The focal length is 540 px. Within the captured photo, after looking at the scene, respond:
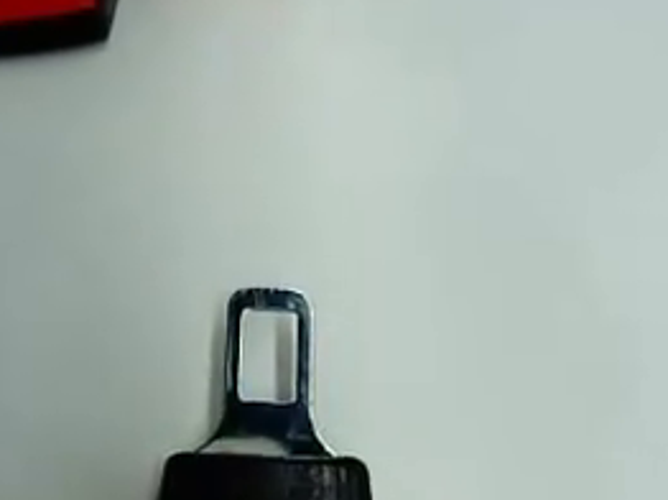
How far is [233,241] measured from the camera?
16.0 centimetres

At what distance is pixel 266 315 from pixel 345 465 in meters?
0.049

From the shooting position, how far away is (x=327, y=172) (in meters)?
0.178

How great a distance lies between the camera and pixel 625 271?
192 millimetres

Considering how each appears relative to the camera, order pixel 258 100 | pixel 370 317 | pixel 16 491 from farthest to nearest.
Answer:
pixel 258 100
pixel 370 317
pixel 16 491

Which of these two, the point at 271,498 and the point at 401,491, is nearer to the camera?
the point at 271,498

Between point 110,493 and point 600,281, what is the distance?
0.585 ft

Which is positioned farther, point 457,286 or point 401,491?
point 457,286

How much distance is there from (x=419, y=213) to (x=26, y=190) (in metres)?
0.128

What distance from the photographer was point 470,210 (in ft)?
0.605

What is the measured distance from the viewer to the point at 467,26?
232 mm

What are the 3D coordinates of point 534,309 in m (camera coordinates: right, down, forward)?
(0.068, 0.018, 0.173)

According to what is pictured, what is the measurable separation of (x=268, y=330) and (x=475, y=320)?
2.57 inches

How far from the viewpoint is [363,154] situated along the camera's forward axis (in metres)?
0.184

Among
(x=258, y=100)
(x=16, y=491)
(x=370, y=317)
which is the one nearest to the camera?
(x=16, y=491)

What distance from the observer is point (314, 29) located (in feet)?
0.685

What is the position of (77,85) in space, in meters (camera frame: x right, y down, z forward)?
(-0.089, -0.063, 0.175)

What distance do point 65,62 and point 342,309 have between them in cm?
13.8

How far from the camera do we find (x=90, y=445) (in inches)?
4.94

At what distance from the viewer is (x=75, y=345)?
0.447 feet

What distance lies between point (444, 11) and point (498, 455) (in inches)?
7.50

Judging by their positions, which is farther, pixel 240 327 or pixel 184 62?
pixel 184 62

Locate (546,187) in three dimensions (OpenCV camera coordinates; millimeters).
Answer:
(82, -26, 198)
